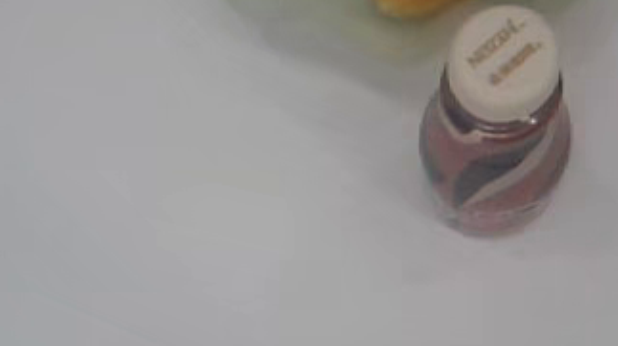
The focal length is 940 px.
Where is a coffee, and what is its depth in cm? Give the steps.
Position in the image: (496, 129)
Edges: (421, 121), (569, 121)
Apparent size = 569 − 421 = 148 px
True size ≈ 5.0 cm
Distance from the camera = focal length × true size / apparent size = 940 × 5.0 / 148 = 31.8 cm
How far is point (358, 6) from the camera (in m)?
0.438
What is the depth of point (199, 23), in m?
0.470
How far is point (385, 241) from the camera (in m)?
0.434
